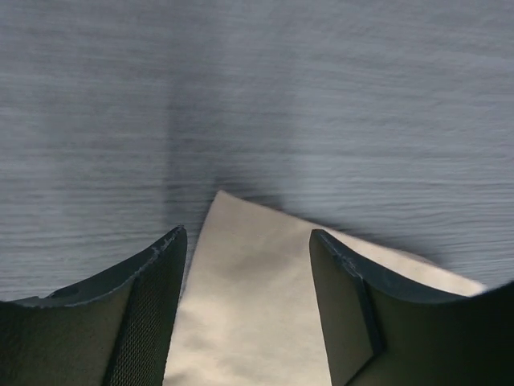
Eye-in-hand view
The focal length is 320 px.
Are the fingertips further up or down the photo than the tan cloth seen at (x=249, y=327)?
up
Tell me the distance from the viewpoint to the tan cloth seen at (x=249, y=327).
about 17.7 cm
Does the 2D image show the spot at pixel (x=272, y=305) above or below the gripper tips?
below
